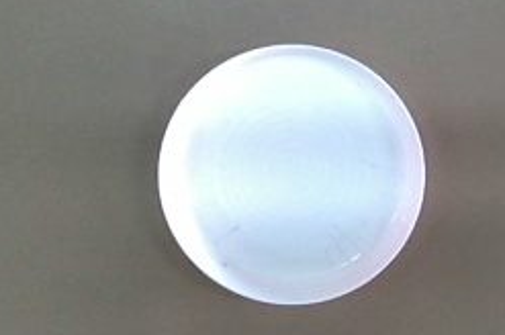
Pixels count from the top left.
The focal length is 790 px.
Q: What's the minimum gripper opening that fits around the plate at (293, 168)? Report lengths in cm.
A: 18.4cm
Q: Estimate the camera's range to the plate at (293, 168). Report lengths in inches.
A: 22.0in
